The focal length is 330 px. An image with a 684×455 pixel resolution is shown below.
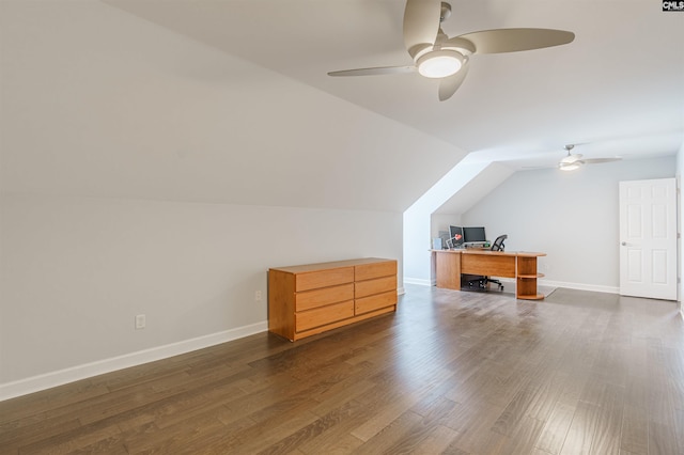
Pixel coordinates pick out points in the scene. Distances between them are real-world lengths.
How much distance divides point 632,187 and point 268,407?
269 inches

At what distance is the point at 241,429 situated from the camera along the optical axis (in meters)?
2.03

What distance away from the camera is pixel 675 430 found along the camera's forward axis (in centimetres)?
201

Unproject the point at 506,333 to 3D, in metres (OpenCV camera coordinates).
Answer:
(1.90, 1.23, 3.81)

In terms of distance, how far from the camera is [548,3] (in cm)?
177

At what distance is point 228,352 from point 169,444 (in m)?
1.35

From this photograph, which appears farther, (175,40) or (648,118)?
(648,118)

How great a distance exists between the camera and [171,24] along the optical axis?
1959 mm

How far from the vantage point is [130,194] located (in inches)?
115

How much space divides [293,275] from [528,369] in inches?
93.3

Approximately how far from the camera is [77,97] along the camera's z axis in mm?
2148

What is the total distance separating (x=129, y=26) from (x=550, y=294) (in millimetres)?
6873

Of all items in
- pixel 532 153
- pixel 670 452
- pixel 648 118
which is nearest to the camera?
pixel 670 452

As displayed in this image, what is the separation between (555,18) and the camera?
1.89 metres

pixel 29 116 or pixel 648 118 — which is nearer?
pixel 29 116

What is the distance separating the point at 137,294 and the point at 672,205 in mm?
7666

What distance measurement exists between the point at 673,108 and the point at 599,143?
59.2 inches

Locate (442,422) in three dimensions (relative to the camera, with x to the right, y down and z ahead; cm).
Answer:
(65, 125, 210)

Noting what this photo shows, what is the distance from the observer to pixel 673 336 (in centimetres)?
367

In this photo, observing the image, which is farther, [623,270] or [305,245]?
[623,270]

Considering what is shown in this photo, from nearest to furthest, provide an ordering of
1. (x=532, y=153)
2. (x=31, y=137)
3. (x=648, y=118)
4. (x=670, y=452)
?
(x=670, y=452)
(x=31, y=137)
(x=648, y=118)
(x=532, y=153)

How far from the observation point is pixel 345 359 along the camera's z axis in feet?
10.1

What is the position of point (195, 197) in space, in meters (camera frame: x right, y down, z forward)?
(-1.48, -0.31, 3.30)
